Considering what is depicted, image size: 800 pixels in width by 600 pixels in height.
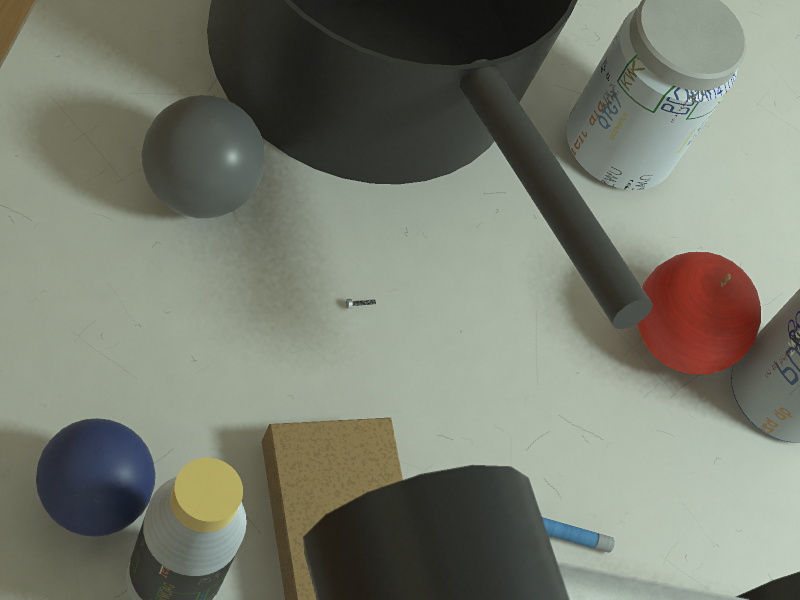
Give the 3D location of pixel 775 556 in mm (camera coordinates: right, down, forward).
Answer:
(206, 141, 915)

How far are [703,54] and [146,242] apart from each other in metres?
0.324

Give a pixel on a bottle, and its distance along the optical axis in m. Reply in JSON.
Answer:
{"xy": [189, 534], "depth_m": 0.732}

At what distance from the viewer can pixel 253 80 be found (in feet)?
3.072

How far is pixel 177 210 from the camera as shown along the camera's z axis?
90.0 cm

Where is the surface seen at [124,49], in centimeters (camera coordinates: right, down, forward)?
(-16.0, -14.6, 97.1)

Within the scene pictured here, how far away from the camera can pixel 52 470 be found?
784 mm

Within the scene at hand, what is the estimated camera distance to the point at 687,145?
985 mm

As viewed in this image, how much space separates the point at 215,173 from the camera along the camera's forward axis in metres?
0.878

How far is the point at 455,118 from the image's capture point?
3.028 ft

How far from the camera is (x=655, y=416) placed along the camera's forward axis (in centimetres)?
94.0

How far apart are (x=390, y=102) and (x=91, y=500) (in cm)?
27.1

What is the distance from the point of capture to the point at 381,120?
2.998 feet

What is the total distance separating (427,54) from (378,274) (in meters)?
0.162

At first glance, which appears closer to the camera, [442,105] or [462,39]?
[442,105]

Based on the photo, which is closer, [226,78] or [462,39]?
[226,78]

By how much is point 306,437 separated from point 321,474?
0.84 inches
